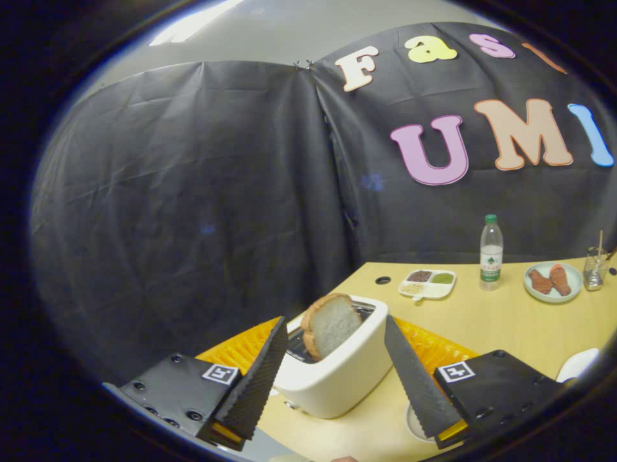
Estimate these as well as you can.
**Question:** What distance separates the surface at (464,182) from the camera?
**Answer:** About 653 mm.

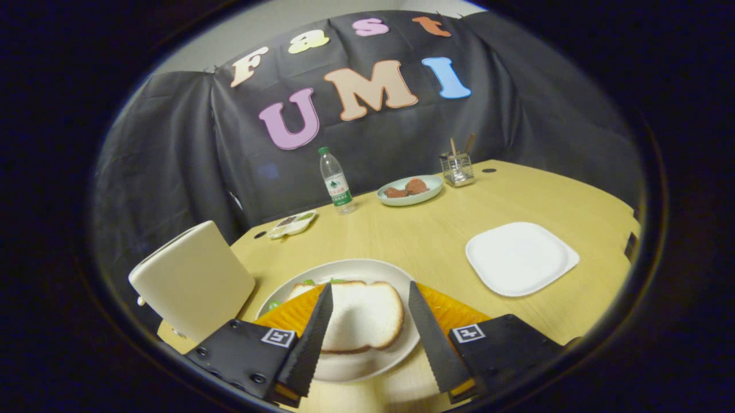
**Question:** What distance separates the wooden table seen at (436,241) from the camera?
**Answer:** About 318 mm.

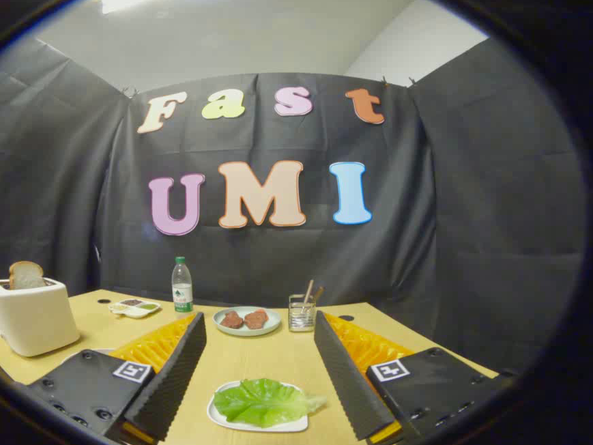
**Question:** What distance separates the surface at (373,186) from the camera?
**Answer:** About 1015 mm.

